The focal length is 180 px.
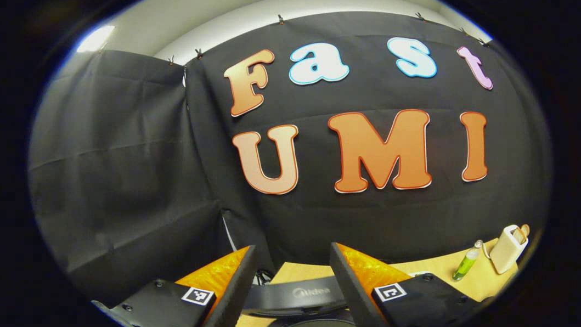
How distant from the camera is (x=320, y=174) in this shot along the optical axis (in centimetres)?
63.2

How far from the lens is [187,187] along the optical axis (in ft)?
2.337

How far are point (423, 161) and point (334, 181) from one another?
33.8cm

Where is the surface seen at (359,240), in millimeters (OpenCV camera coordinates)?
(285, 353, 613)

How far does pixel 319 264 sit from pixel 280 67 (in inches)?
41.18

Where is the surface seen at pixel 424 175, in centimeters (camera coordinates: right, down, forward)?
(45.9, 3.9, 46.8)

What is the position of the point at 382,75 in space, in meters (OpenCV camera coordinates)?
(0.325, -0.357, 0.482)

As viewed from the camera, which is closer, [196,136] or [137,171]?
[137,171]

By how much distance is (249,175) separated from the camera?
785mm

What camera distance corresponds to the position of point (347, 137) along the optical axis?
1.825 ft

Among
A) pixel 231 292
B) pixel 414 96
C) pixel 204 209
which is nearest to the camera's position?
pixel 231 292

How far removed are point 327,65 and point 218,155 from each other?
0.700 m

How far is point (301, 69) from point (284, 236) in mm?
851

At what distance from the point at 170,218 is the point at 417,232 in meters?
1.005

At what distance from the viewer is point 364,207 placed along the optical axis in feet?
1.918

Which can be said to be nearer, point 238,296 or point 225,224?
point 238,296

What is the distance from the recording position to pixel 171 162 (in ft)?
2.146

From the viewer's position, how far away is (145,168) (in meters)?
0.511

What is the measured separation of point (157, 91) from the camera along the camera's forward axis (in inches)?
24.10

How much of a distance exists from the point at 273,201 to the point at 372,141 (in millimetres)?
499

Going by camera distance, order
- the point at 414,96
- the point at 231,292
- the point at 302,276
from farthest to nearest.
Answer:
the point at 302,276 → the point at 414,96 → the point at 231,292

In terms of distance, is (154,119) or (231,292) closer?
(231,292)

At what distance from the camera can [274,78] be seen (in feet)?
2.134
